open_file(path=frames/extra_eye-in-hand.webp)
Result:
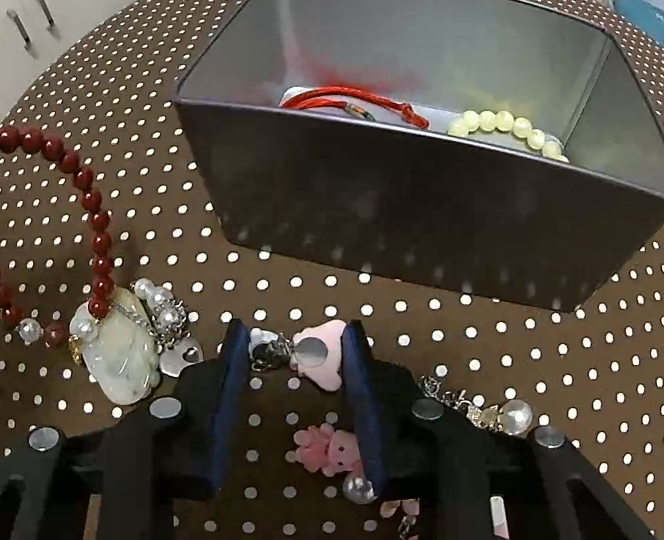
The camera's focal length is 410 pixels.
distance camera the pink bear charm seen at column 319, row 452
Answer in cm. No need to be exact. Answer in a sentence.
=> That's 11 cm.
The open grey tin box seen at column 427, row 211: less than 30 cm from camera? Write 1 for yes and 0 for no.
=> 1
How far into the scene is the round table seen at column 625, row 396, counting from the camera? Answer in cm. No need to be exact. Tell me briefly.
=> 12 cm from the camera.
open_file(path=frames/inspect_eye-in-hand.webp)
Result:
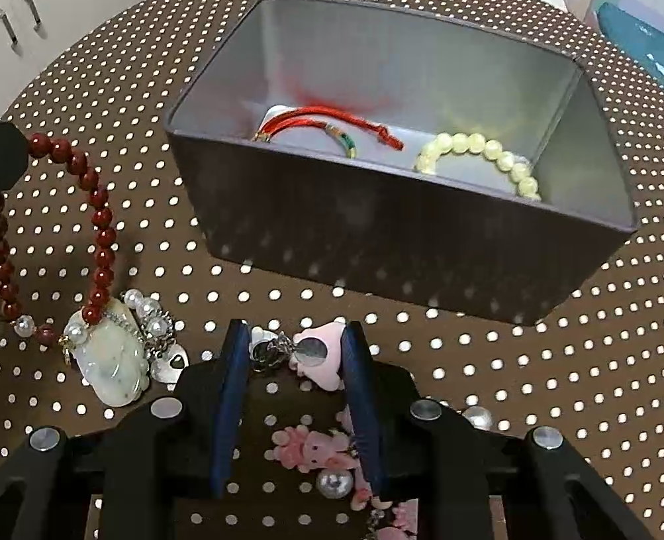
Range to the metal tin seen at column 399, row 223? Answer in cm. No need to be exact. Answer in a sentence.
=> The depth is 11 cm.
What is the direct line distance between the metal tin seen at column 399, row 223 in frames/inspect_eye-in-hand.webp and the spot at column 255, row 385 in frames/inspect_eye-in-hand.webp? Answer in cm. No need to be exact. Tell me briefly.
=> Straight line: 7 cm.
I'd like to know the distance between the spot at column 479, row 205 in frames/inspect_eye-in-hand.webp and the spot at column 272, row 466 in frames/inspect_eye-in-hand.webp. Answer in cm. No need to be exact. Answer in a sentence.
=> My estimate is 10 cm.
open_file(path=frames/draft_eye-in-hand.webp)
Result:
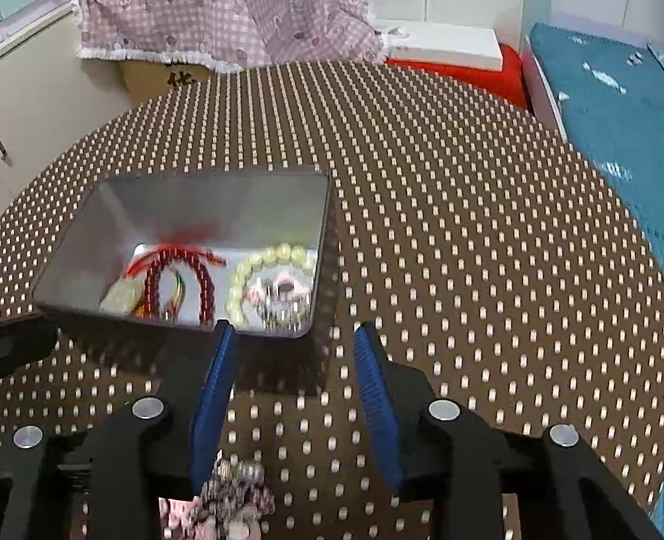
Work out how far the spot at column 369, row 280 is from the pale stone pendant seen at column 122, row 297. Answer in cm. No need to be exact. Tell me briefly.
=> Just about 15 cm.
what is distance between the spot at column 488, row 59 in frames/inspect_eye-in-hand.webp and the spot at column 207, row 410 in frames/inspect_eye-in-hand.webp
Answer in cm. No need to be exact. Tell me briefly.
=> Roughly 17 cm in a straight line.
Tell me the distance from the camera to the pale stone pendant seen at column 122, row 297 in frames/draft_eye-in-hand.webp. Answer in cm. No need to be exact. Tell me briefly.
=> Roughly 22 cm from the viewpoint.
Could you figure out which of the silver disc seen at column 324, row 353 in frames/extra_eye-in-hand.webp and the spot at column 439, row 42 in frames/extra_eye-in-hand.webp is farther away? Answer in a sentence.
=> The farther one is the spot at column 439, row 42 in frames/extra_eye-in-hand.webp.
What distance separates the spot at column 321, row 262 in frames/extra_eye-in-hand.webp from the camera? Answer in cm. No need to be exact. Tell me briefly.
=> Close to 15 cm.
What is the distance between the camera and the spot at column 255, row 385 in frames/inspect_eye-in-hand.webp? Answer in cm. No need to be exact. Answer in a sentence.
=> I'd say 14 cm.
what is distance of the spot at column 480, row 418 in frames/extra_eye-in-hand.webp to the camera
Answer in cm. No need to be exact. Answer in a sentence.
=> It's roughly 12 cm from the lens.
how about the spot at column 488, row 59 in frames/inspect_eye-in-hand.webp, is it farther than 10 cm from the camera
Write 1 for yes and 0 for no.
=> 1
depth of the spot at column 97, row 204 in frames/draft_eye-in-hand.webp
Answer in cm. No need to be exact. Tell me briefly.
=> About 21 cm.
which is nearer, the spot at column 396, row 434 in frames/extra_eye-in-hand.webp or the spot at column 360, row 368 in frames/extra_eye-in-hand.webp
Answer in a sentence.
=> The spot at column 396, row 434 in frames/extra_eye-in-hand.webp is in front.
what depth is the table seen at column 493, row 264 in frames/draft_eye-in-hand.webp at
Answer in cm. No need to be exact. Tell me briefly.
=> 24 cm or so.
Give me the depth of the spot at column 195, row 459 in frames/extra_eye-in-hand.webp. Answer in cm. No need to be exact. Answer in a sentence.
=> That's 7 cm.
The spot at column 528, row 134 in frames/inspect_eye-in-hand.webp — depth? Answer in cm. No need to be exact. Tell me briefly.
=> Looks like 18 cm.
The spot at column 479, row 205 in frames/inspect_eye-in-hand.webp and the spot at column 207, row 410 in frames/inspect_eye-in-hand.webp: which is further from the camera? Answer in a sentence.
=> The spot at column 479, row 205 in frames/inspect_eye-in-hand.webp is farther.
